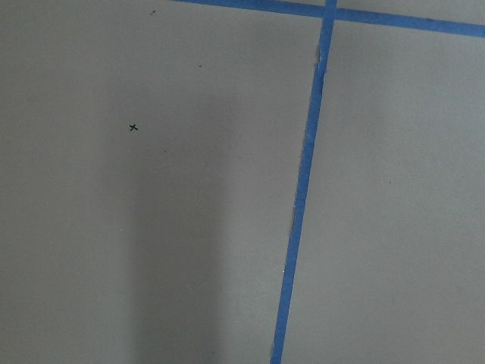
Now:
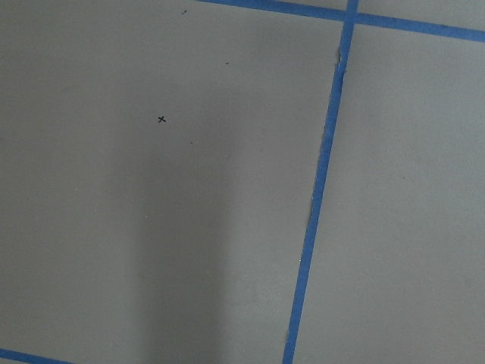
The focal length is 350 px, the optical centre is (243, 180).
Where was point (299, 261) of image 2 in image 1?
[283, 272]
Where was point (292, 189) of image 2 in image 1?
[273, 197]
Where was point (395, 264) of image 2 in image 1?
[383, 272]
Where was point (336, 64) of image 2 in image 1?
[315, 64]
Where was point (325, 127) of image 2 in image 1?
[306, 131]
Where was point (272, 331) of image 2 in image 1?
[256, 344]
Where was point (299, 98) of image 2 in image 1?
[278, 102]
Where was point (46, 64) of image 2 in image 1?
[10, 72]
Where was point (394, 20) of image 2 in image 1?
[376, 15]
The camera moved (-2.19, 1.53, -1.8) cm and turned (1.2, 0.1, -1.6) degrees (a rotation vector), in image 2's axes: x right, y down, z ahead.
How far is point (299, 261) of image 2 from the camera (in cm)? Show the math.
Same point in image 1: (283, 272)
Lens distortion: small
Corrected for the turn = (283, 272) rotated by (-1.2, -0.1, 1.6) degrees = (280, 281)
Shift in y = 281 − 261 = 20 px
Pixels from centre = 281 − 180 = 101 px
Depth = (focal length × move down − pixels from centre × move ahead) / shift = (350 × 1.53 − 101 × (-1.8)) / 20 = (535.5 − (-181.8)) / 20 = 717.3 / 20 = 35.9 cm
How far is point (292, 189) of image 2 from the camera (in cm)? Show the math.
Same point in image 1: (273, 197)
Lens distortion: small
Corrected for the turn = (273, 197) rotated by (-1.2, -0.1, 1.6) degrees = (272, 205)
Shift in x = 272 − 292 = -20 px
Pixels from centre = 272 − 243 = 29 px
Depth = (focal length × move right − pixels from centre × move ahead) / shift = (350 × (-2.19) − 29 × (-1.8)) / (-20) = (-766.5 − (-52.2)) / (-20) = -714.3 / (-20) = 35.7 cm
